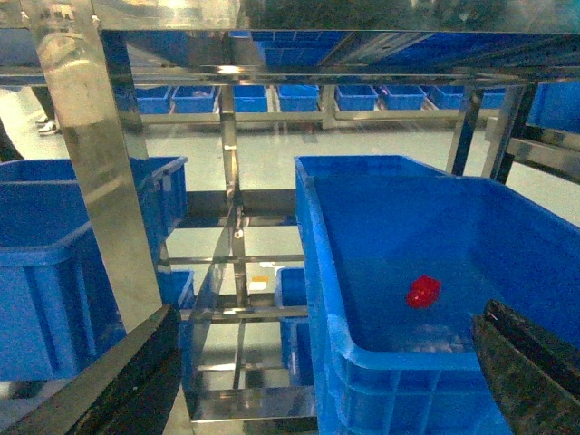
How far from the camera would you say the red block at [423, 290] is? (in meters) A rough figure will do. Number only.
0.56
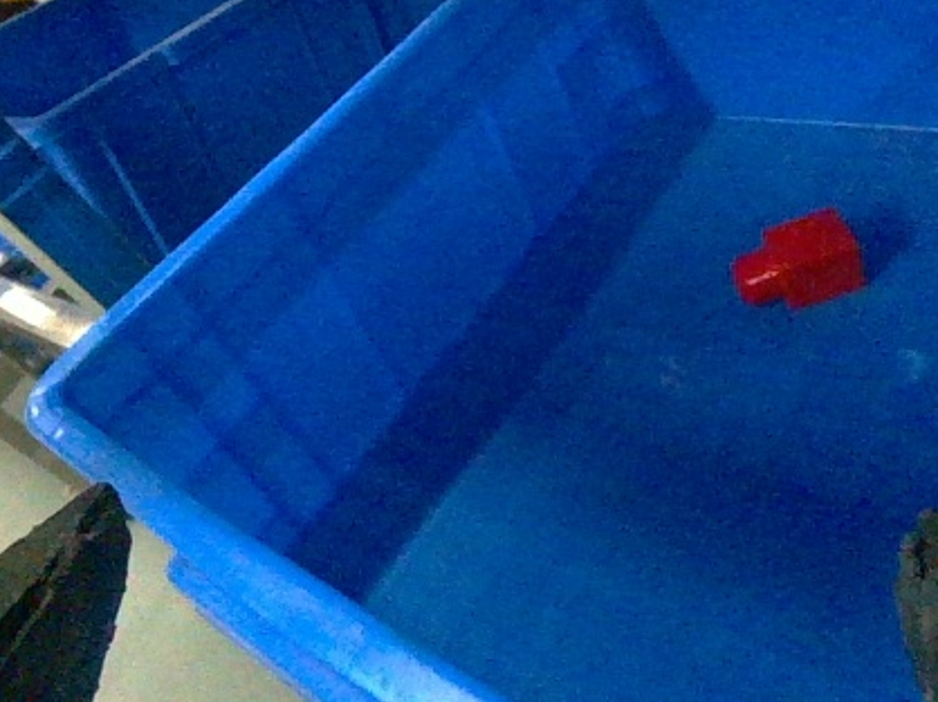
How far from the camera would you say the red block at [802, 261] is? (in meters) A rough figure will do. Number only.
0.43
